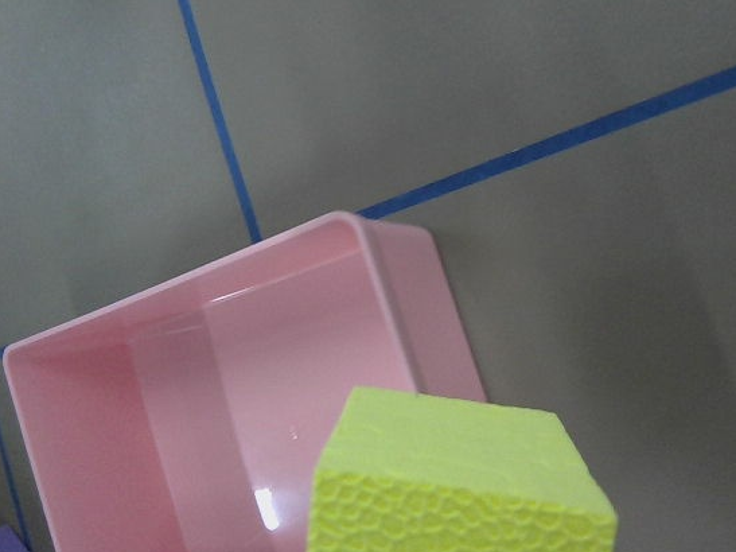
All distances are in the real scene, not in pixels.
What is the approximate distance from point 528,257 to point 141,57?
14.00 inches

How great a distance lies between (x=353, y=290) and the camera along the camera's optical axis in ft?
1.41

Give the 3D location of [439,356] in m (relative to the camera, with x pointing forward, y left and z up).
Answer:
(0.363, -0.042, -0.047)

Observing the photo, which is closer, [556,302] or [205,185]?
[556,302]

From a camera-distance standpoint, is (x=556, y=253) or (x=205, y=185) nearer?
(x=556, y=253)

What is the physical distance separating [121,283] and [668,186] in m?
0.44

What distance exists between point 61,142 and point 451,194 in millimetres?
383

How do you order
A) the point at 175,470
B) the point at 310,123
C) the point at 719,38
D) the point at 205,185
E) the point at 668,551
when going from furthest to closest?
1. the point at 175,470
2. the point at 205,185
3. the point at 310,123
4. the point at 668,551
5. the point at 719,38

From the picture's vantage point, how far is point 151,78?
0.51m

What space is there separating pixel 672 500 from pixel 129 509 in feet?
1.33

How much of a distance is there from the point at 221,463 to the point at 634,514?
0.31m

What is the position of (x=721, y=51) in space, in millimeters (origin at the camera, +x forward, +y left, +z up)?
(313, -183, 116)

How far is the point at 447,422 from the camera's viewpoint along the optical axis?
0.16m

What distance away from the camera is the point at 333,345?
44.1 cm

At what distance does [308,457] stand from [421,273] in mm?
179

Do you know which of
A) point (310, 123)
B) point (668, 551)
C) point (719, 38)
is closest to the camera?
point (719, 38)

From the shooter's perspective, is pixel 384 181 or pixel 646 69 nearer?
pixel 646 69

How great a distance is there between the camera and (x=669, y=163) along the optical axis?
1.084ft

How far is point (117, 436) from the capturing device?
52.5cm

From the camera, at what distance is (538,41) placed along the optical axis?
0.36 metres

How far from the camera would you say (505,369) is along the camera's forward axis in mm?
385

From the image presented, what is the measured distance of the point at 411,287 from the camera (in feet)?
1.16

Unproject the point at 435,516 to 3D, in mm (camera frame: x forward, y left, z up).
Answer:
(129, -14, -50)
